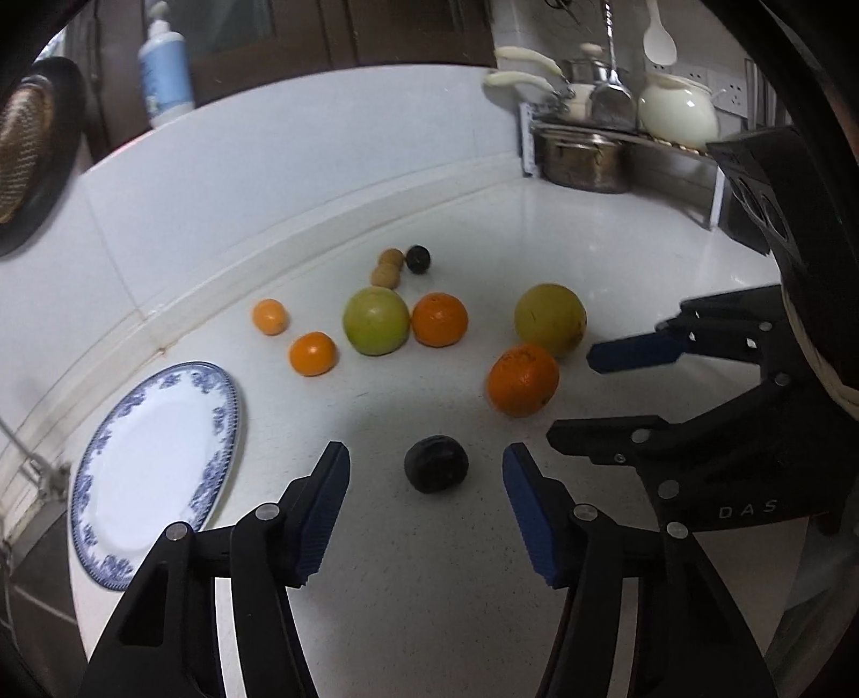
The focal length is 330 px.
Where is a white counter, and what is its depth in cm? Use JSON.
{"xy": [430, 618], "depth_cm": 11.2}
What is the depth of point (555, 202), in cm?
45.7
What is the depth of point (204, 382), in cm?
23.2
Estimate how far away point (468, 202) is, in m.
0.485
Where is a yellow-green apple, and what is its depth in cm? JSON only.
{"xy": [549, 321], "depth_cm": 18.6}
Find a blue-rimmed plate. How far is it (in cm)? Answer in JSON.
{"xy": [156, 473], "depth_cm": 17.6}
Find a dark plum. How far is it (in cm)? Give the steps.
Pixel: (435, 463)
Endpoints: (407, 478), (464, 450)
Apparent size = √((464 - 407)² + (478 - 450)²) = 64 px
Physical size ≈ 3.0 cm
Depth = focal length × physical size / apparent size = 330 × 3.0 / 64 = 15.5 cm
